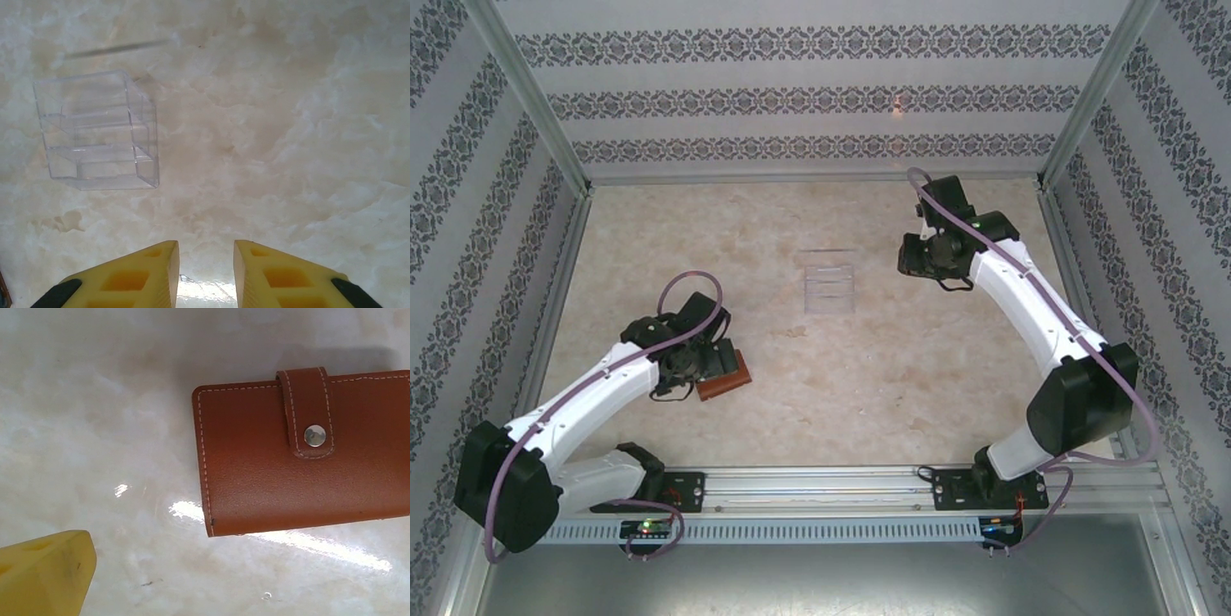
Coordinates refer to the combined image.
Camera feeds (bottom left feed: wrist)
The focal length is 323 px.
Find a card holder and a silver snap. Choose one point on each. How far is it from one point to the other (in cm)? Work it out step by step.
Card holder: at (306, 470), depth: about 14.7 cm
Silver snap: at (315, 435), depth: about 14.2 cm
Offset across the image: about 1.6 cm
Depth offset = 14.7 - 14.2 = 0.5 cm
Total distance = sqrt(offset across the image^2 + depth offset^2) = sqrt(1.6^2 + 0.5^2) = 1.7 cm
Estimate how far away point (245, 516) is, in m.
0.151
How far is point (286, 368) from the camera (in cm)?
16.2
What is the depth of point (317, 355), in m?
0.162
